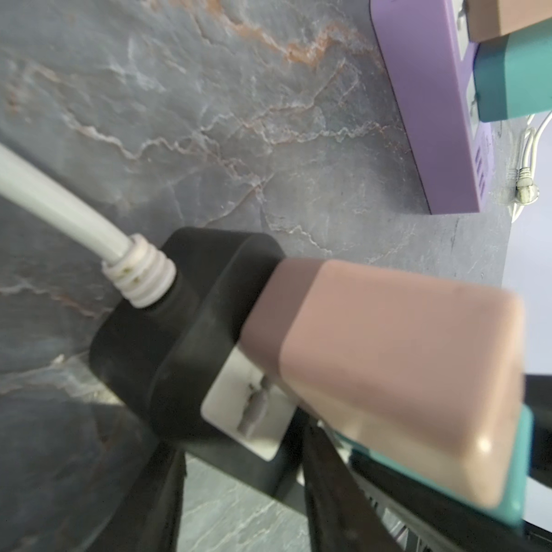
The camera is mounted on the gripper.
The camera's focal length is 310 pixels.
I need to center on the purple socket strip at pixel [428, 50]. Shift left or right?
From what I can see, right.
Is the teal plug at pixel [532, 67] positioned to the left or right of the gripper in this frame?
Pretty sure it's right.
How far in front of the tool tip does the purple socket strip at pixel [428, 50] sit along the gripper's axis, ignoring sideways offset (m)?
The purple socket strip at pixel [428, 50]: 0.120 metres.
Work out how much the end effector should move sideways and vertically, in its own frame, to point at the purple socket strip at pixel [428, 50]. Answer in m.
The alignment correction needed for the purple socket strip at pixel [428, 50] in the gripper's own frame is 0.097 metres right and 0.110 metres up.
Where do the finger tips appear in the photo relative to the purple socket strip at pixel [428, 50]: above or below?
The finger tips appear below the purple socket strip at pixel [428, 50] in the photo.
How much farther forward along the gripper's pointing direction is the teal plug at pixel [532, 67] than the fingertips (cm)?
The teal plug at pixel [532, 67] is 12.2 centimetres ahead.
